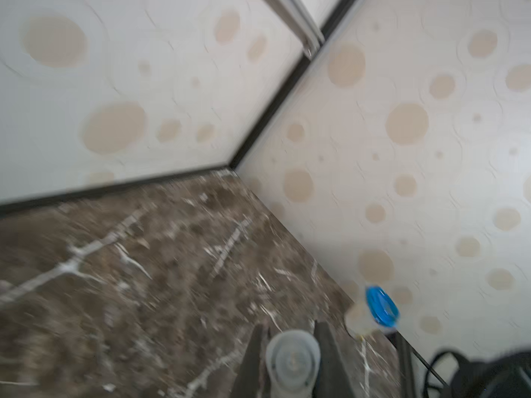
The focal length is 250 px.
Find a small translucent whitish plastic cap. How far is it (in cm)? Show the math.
Pixel: (292, 349)
Endpoints: (266, 368), (318, 368)
Apparent span = 318 - 266 = 52 px
True span ≈ 1.4 cm
Depth = focal length * true span / apparent span = 250 * 1.4 / 52 = 6.7 cm
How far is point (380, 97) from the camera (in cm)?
68.5
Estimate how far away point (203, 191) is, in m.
0.62
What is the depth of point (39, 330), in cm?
26.9
